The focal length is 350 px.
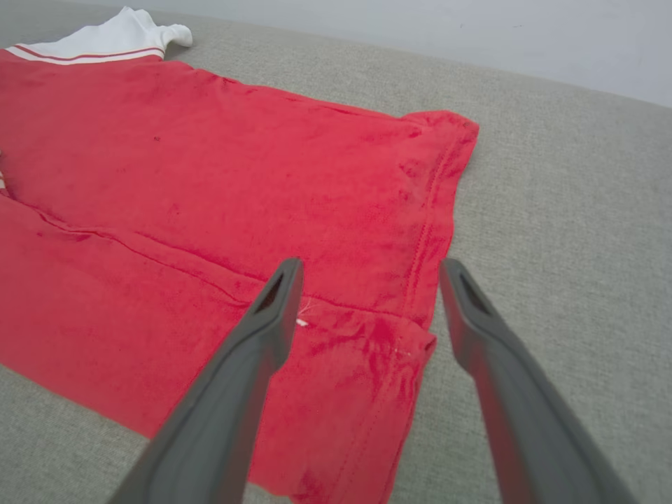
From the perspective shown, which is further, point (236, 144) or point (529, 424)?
point (236, 144)

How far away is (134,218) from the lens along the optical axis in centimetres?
22.3

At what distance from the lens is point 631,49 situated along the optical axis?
1.254 ft

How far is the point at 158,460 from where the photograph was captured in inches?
2.24

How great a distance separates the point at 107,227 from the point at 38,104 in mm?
166

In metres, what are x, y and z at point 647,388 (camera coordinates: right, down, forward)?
(0.162, 0.072, 0.162)

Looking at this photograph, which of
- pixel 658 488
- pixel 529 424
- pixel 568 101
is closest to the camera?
pixel 529 424

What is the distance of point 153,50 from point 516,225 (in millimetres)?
346

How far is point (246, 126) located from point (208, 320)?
0.497ft

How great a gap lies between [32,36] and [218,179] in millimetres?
332

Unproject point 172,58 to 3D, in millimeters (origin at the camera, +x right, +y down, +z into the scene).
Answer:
(-153, -182, 329)

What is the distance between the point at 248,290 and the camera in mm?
194

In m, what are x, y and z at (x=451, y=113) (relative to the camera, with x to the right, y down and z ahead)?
(0.090, -0.108, 0.260)

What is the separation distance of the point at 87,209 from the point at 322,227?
15.0cm

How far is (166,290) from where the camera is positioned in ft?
0.648

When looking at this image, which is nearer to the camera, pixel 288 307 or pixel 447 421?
pixel 288 307

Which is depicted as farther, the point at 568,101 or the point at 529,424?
the point at 568,101

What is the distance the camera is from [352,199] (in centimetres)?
22.3

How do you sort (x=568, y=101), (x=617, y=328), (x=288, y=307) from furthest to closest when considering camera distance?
(x=568, y=101)
(x=617, y=328)
(x=288, y=307)

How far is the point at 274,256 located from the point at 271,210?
34 millimetres

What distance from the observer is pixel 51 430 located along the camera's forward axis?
17.2cm

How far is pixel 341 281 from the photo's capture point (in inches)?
7.67

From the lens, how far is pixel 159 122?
10.60 inches
